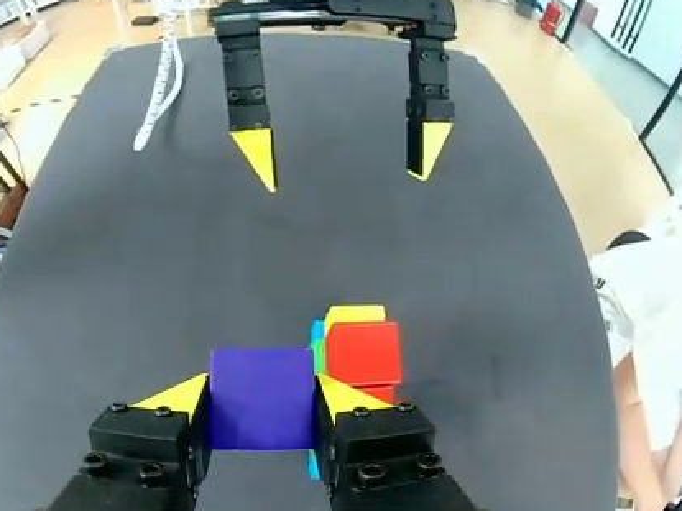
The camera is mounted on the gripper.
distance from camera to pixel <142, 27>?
Roughly 1.908 metres.
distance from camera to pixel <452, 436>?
Roughly 0.242 metres.
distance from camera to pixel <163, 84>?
Roughly 0.222 metres.
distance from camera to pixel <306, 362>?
Roughly 0.105 metres.
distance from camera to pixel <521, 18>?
Roughly 2.948 metres.
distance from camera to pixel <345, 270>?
Roughly 0.298 metres.
